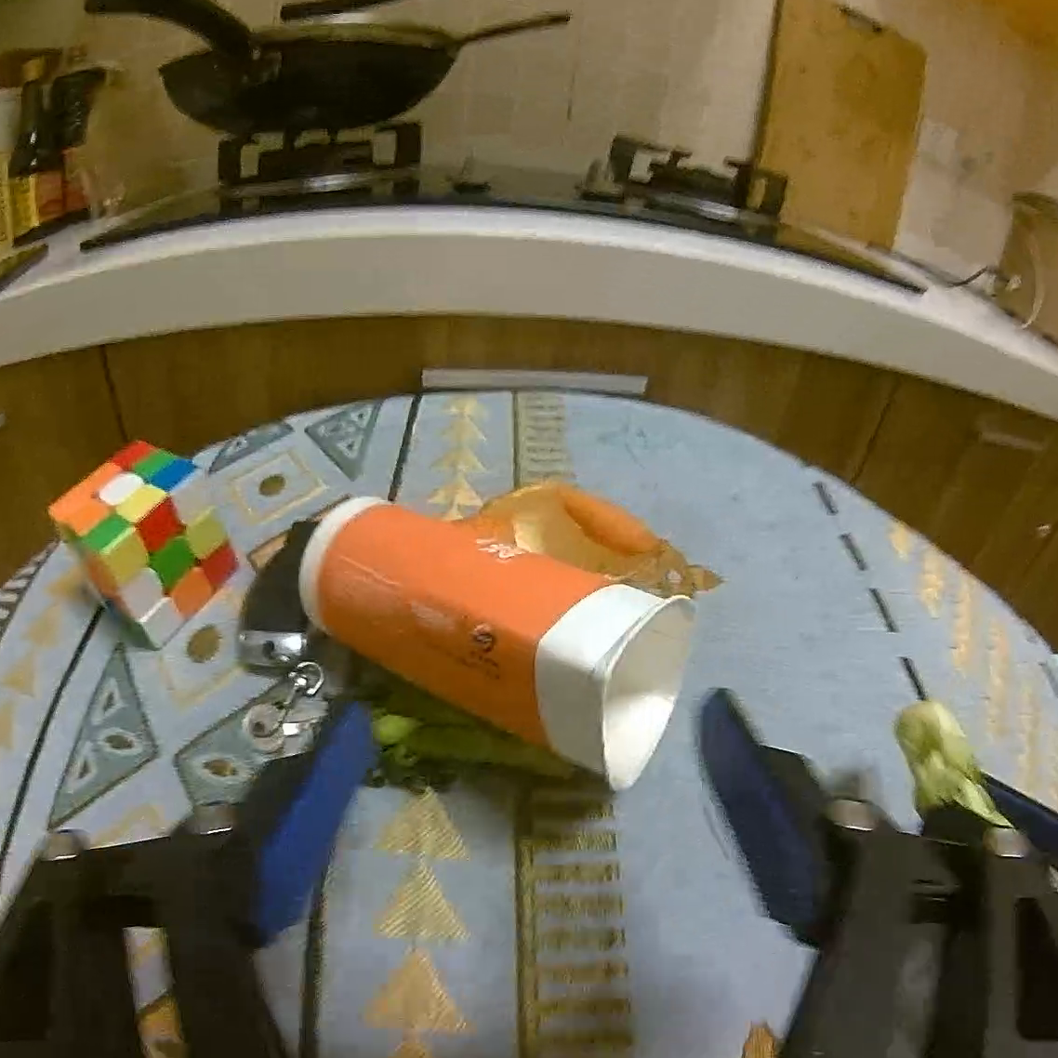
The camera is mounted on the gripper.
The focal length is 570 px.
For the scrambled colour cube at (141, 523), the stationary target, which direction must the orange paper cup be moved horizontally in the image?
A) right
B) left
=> B
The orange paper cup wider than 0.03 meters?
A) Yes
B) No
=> A
